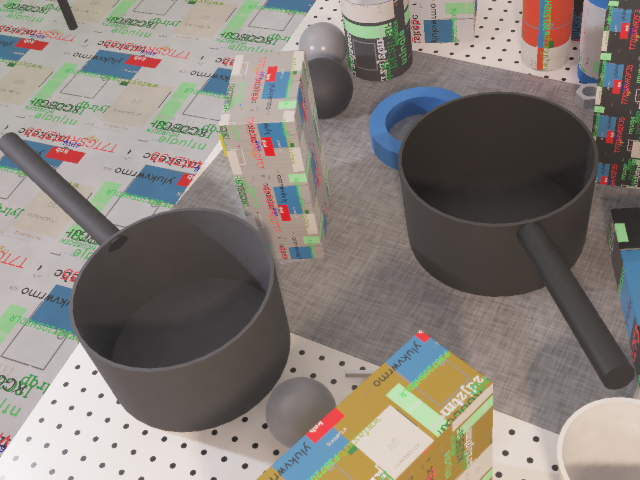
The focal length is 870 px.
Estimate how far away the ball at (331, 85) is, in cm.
91.6
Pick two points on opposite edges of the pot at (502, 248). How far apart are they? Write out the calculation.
Actual size ≈ 14.7 cm
Opposite edges: (419, 262), (585, 235)
Apparent size = √((585 - 419)² + (262 - 235)²) = 168 px
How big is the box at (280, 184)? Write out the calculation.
Actual size ≈ 19.4 cm
Opposite edges: (255, 53), (294, 258)
Apparent size = √((294 - 255)² + (258 - 53)²) = 209 px
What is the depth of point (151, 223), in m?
0.768
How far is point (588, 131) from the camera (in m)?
0.758
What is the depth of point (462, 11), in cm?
99.3
